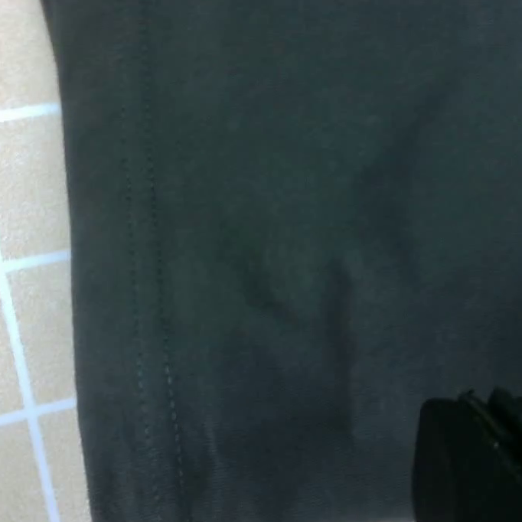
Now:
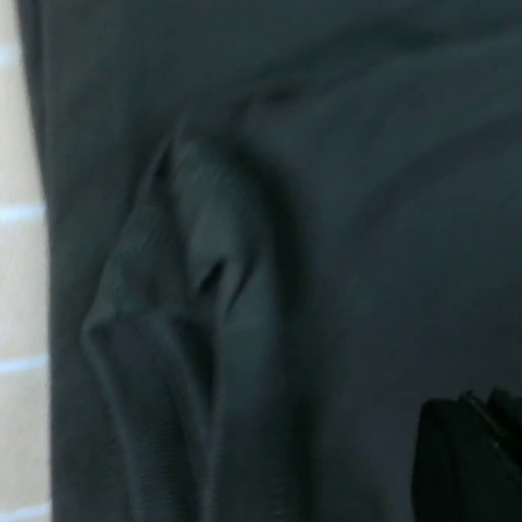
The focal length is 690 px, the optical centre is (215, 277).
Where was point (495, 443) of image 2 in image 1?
on the gripper
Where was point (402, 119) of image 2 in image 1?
out of view
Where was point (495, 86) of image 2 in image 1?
out of view
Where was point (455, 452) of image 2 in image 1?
on the gripper
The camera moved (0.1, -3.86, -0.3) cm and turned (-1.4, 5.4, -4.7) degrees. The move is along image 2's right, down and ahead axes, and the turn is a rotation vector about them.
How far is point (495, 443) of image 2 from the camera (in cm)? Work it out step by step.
Same point in image 1: it moves with the camera, so can't triangulate
Depth ≈ 9.9 cm
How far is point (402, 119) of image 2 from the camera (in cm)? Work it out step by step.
Same point in image 1: out of view, so can't triangulate
Depth ≈ 20.4 cm
